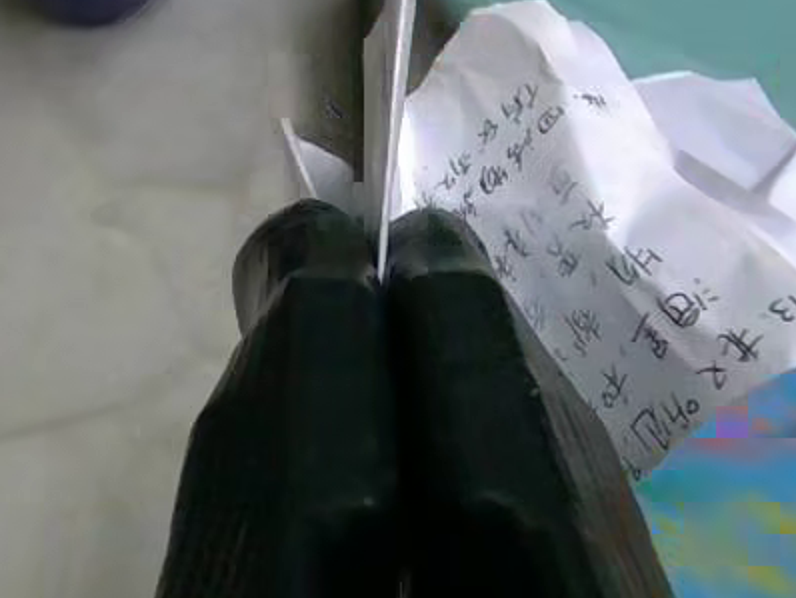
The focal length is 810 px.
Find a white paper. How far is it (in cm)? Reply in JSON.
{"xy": [653, 219], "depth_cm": 10.4}
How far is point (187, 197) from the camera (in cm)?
82.1
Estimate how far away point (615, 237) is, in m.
0.103
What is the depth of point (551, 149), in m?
0.110
